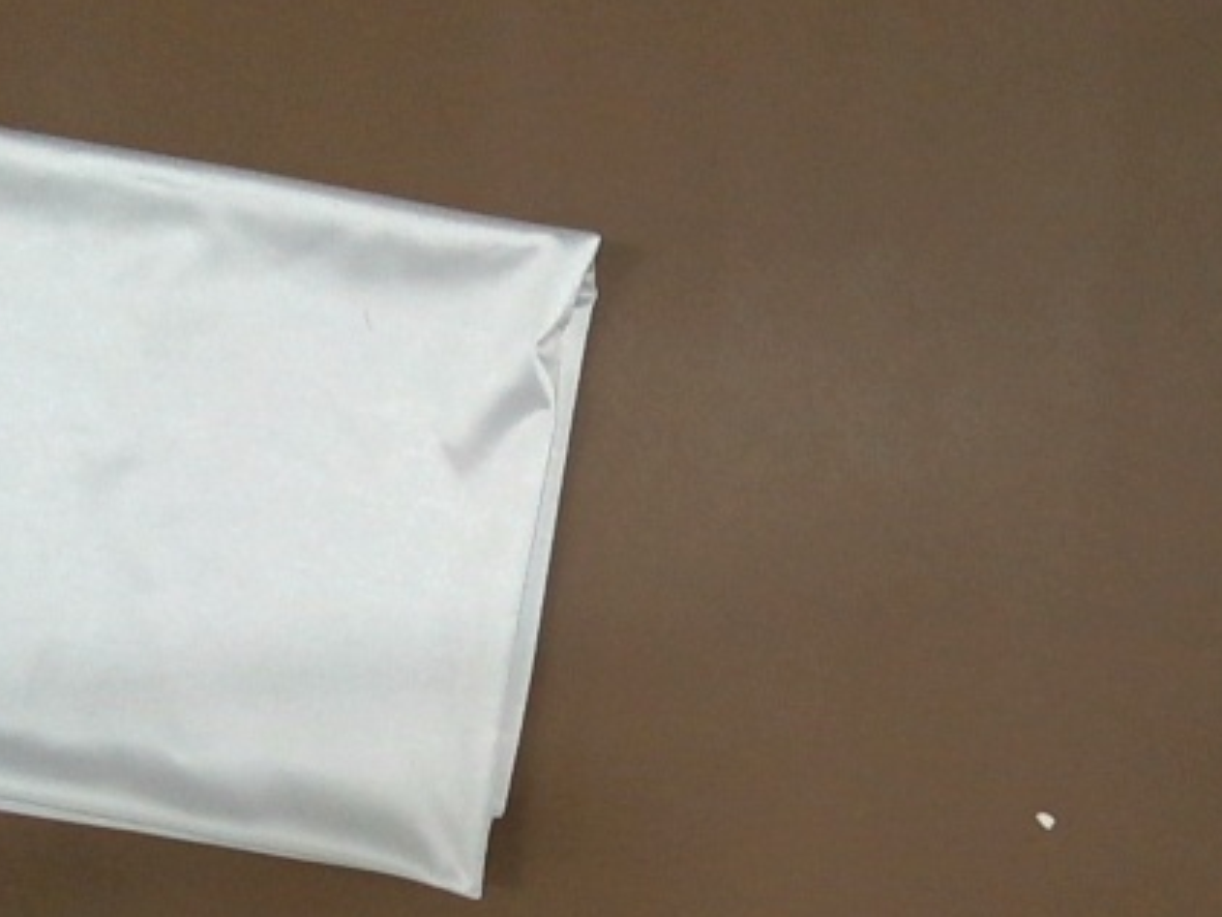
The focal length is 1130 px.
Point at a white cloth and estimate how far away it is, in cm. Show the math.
Location: (117, 483)
Endpoints: (26, 811), (141, 154)
Apparent size = sqrt((141 - 26)^2 + (811 - 154)^2) = 667 px
Actual size ≈ 34.7 cm
Depth = focal length * actual size / apparent size = 1130 * 34.7 / 667 = 58.8 cm
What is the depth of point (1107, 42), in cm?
57.3
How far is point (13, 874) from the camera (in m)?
0.604
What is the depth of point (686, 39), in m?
0.571
